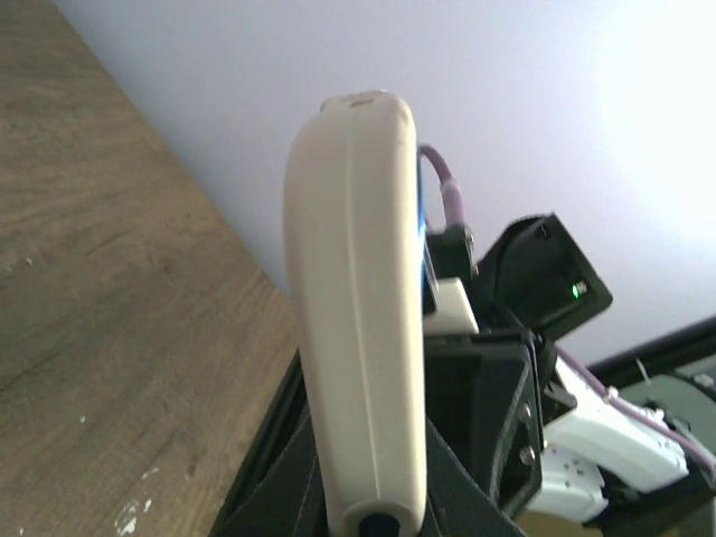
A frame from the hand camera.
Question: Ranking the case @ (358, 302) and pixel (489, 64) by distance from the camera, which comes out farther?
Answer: pixel (489, 64)

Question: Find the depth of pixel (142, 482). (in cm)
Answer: 34.5 cm

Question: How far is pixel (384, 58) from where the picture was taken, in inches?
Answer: 22.4 in

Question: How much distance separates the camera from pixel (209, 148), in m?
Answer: 0.644 m

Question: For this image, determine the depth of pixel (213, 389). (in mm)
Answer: 454 mm

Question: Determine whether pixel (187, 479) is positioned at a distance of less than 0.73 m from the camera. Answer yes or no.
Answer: yes

